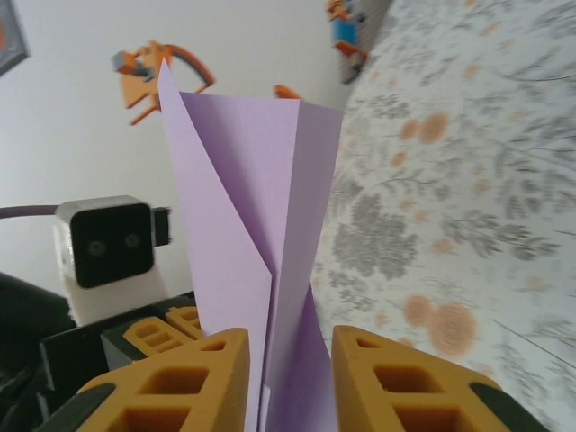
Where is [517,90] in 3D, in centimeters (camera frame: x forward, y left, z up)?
(32.0, -20.8, 11.4)

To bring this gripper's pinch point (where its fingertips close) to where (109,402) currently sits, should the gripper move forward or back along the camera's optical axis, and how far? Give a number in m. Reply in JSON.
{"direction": "back", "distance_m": 0.034}

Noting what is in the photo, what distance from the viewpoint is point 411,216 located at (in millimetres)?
386

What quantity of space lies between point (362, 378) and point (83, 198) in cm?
62.6

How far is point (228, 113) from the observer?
0.396 ft

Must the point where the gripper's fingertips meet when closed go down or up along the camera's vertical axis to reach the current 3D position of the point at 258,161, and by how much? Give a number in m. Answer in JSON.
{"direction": "up", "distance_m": 0.051}

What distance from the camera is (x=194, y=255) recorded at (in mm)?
148

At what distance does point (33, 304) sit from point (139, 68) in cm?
44.8

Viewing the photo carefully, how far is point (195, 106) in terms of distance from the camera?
131mm

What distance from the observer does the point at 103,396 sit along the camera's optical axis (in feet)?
0.20

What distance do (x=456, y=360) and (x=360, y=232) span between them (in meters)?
0.20

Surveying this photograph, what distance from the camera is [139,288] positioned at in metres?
0.20

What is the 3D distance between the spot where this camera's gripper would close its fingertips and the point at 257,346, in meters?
0.04

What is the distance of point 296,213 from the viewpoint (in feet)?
0.37

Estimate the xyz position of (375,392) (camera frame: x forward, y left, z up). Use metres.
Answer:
(0.062, -0.015, -0.031)

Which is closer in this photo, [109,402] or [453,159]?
[109,402]

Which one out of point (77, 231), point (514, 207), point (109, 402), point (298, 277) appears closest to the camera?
point (109, 402)

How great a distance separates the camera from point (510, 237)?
11.12 inches

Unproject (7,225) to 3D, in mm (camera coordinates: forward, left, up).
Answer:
(550, 440, -16)

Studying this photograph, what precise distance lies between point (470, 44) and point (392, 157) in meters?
0.15

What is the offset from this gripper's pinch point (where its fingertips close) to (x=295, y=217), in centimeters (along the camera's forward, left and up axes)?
(1.8, -0.2, 3.4)

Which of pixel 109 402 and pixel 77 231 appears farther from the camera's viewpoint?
pixel 77 231

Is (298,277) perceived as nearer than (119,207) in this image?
Yes

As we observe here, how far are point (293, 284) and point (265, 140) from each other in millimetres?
48

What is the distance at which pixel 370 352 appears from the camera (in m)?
0.08

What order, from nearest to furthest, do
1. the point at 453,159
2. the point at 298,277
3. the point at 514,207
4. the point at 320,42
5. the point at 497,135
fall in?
1. the point at 298,277
2. the point at 514,207
3. the point at 497,135
4. the point at 453,159
5. the point at 320,42

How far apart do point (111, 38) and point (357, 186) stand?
1.418 ft
